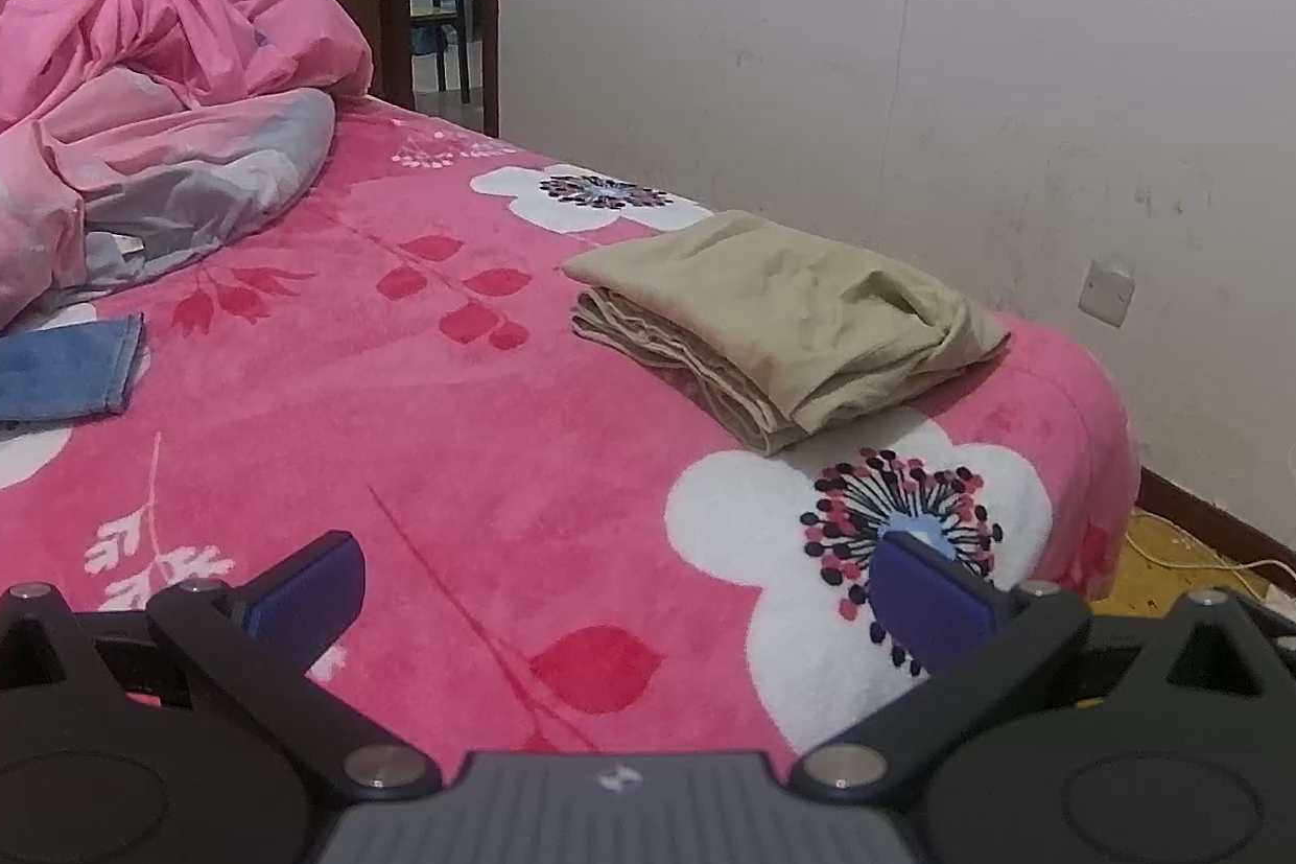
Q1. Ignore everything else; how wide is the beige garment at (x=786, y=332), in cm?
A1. 26.0 cm

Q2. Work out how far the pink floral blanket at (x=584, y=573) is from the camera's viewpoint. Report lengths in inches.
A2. 14.0 in

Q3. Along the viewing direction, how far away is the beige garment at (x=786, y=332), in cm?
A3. 42.8 cm

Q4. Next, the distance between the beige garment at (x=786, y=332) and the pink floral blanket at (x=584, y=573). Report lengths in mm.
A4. 175 mm

